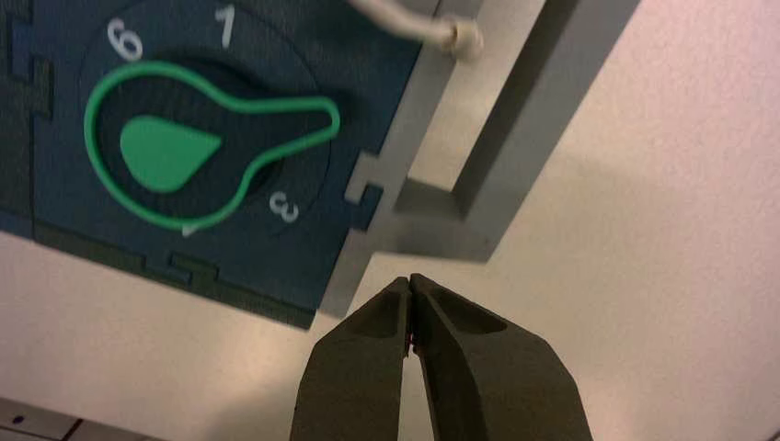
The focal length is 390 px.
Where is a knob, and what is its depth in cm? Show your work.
Position in the image: (183, 151)
Edge pixels: (177, 229), (228, 67)
Size in the image = sqrt((228 - 177)^2 + (229 - 67)^2) = 170 px
Actual size ≈ 4.4 cm
Distance from the camera = focal length * actual size / size in the image = 390 * 4.4 / 170 = 10.1 cm
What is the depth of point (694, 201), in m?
0.210
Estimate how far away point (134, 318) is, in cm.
25.7
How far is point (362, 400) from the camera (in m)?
0.070
